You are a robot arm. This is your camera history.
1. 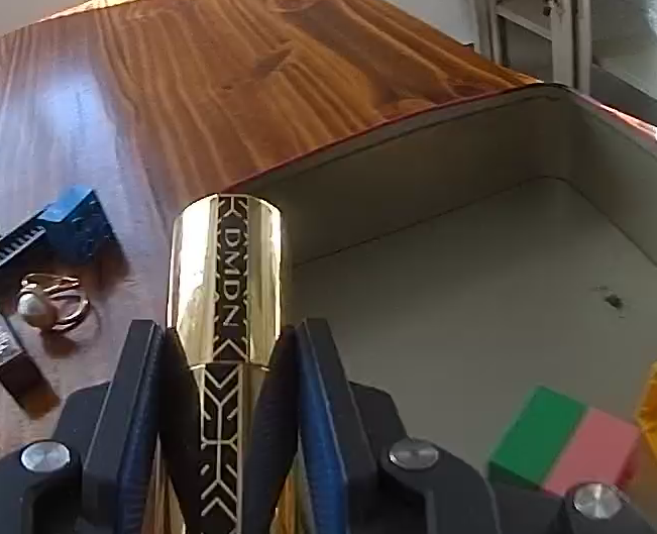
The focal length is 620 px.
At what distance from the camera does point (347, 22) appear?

51.9 cm.

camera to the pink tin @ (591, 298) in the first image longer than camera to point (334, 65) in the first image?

No.

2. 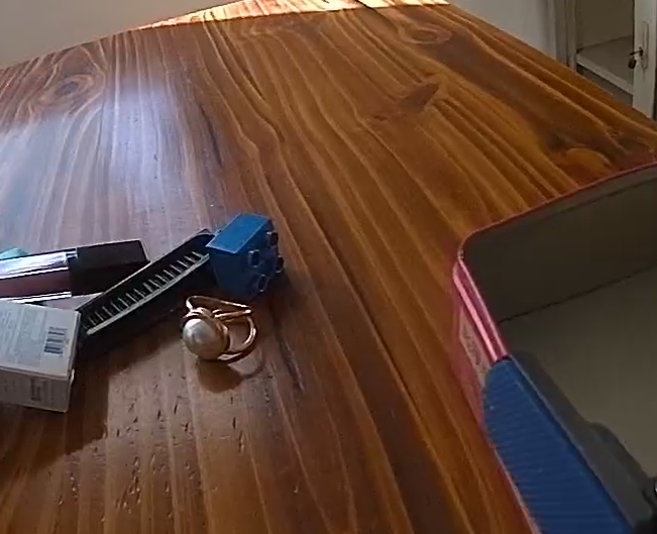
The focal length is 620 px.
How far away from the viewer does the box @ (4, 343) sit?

25.1 cm.

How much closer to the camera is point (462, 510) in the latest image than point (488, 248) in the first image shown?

7.5 cm.

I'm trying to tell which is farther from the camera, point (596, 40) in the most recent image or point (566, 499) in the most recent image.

Point (596, 40) in the most recent image.

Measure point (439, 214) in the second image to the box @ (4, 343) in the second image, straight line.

23.7 cm.

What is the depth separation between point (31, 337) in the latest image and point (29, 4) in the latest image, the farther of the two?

89.7 cm.

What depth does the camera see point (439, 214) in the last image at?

34.6 cm.

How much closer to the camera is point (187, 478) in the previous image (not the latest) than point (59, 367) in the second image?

15.3 cm.

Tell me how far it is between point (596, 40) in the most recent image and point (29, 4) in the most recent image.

145.8 cm.

